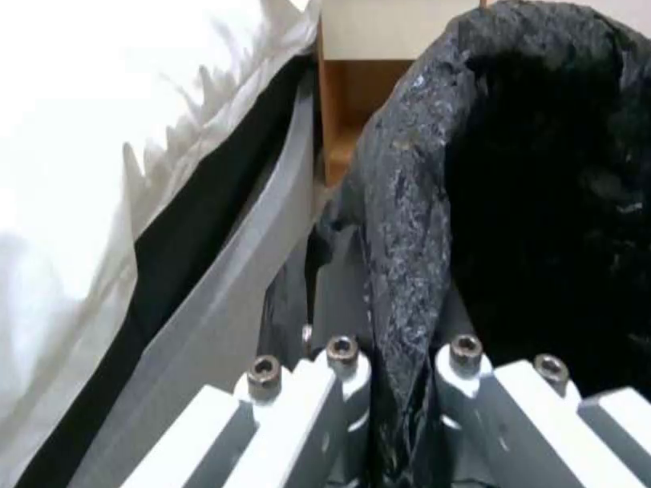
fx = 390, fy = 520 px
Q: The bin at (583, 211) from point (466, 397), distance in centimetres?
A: 13.4 centimeters.
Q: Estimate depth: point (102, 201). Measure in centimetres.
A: 32.1 centimeters.
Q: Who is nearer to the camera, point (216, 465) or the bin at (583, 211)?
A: Point (216, 465).
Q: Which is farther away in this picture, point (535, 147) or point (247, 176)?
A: Point (247, 176).
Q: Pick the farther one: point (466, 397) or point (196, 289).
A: Point (196, 289).
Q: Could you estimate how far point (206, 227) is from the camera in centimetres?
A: 63.2 centimeters.
